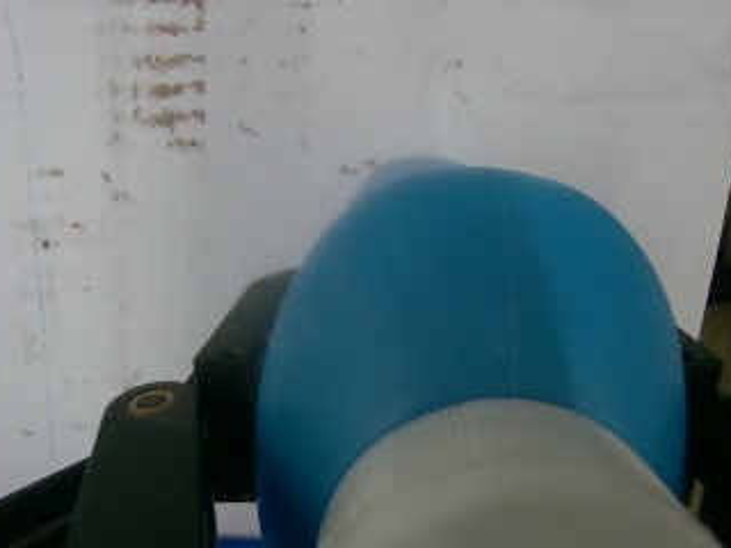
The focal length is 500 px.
Operator: What's the camera depth reading for the blue shoulder seen at (471,309)?
Robot: roughly 70mm
Operator: Which one is more in the foreground, point (51,469) or point (672,30)?
Robot: point (672,30)
Operator: camera to point (126,309) distance pls
Robot: roughly 226mm
Operator: Depth to point (243,124), please.
Robot: roughly 206mm
Operator: Which is the closer of the two, point (576,39) or point (167,455)?
Robot: point (167,455)
Operator: Would point (718,514) be more than 200mm from the camera in this shot? Reply YES or NO.
Robot: NO
